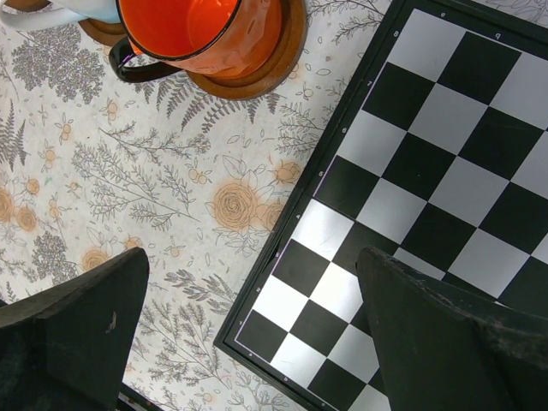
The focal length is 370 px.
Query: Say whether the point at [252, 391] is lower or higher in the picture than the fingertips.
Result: Lower
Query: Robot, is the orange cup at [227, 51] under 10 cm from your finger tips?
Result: No
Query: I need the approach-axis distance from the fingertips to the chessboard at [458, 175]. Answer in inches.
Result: 4 in
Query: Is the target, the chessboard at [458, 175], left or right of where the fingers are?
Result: Right
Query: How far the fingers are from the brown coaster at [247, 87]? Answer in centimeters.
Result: 19 cm
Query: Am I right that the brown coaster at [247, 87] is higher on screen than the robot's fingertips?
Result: Yes
